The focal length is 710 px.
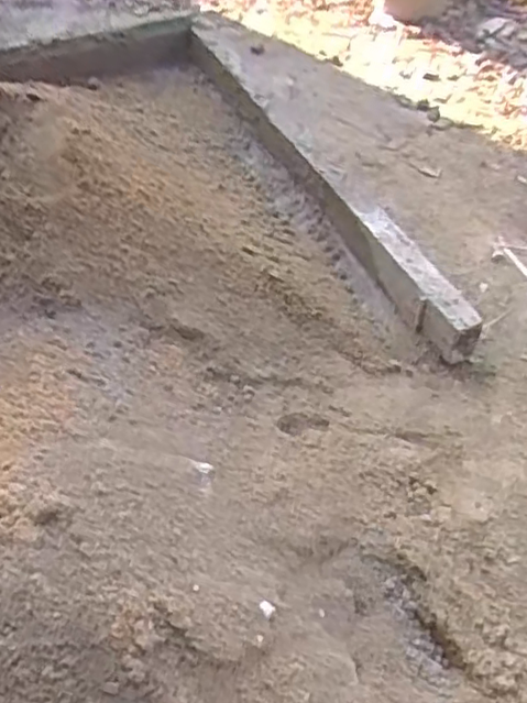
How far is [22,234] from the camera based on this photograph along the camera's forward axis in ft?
4.665

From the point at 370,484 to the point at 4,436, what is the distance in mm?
614

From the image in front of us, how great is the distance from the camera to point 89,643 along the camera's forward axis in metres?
0.715

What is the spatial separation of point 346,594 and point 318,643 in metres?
0.131

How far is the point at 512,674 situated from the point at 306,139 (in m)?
1.348

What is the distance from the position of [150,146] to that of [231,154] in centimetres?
33.6

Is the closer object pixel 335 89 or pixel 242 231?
pixel 242 231

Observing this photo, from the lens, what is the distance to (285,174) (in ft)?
6.264

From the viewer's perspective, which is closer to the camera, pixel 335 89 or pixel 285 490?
pixel 285 490

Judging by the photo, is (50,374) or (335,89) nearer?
(50,374)

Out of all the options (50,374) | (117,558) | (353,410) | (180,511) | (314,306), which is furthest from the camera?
(314,306)

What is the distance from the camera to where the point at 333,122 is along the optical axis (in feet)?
6.884

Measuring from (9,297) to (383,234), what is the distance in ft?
2.709

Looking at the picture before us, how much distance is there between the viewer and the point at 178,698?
713 mm

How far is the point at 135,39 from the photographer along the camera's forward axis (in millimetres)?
2273

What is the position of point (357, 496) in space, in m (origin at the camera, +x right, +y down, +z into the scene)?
(0.160, 0.249, 1.191)

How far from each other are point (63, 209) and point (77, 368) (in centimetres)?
36.6

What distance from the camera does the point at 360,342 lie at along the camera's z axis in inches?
60.08

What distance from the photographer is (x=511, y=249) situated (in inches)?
71.28

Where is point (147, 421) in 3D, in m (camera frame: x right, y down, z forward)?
(-0.191, 0.118, 1.171)

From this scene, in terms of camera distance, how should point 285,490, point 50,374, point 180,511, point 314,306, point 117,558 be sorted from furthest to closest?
1. point 314,306
2. point 50,374
3. point 285,490
4. point 180,511
5. point 117,558

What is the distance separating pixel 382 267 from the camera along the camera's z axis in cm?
165.1

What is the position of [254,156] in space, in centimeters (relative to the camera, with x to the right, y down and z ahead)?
(-2.3, -53.9, 200.5)
